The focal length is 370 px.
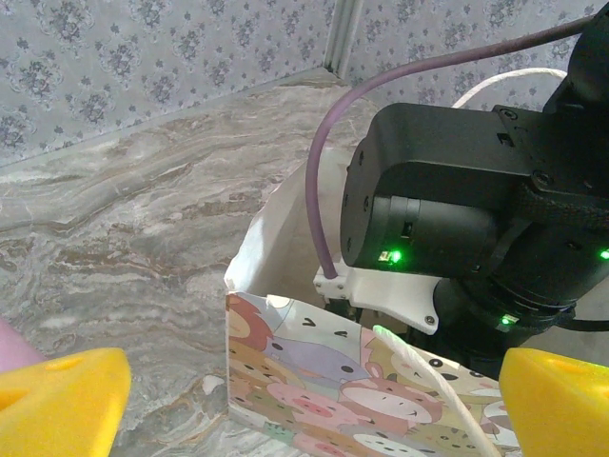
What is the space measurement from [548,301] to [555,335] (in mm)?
103

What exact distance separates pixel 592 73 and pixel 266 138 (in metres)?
0.564

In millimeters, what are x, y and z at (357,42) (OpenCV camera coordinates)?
(109, -424, 843)

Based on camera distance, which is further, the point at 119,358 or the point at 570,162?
the point at 570,162

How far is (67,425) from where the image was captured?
0.073 metres

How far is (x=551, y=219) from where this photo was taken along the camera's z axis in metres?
0.134

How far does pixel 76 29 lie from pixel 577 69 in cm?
58.0

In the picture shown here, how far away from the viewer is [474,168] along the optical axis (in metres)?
0.128

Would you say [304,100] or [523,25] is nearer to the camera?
[523,25]

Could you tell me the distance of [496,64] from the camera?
2.157 ft

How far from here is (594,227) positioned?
136 millimetres

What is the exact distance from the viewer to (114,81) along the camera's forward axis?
57.3cm

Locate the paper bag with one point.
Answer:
[314,382]

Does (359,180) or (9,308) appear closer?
(359,180)

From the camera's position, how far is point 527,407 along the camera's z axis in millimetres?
83

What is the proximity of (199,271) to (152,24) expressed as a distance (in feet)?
1.265

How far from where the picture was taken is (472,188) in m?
0.134

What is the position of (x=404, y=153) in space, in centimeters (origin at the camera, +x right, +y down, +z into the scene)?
(3.3, -2.6, 12.8)
